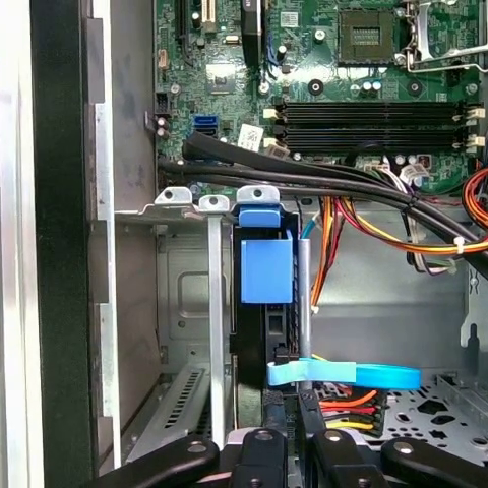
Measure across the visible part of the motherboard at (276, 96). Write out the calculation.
Physical size ≈ 24.2 cm
Opposite edges: (156, 96), (479, 96)
Size in the image = 479 - 156 = 323 px
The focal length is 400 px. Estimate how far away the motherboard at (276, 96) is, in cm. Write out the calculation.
Depth = focal length · physical size / size in the image = 400 · 24.2 / 323 = 30.0 cm
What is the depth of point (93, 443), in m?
0.150
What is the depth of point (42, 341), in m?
0.147
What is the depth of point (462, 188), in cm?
30.1
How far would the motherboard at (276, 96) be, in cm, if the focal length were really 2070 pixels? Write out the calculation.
Depth = focal length · physical size / size in the image = 2070 · 24.2 / 323 = 155.1 cm
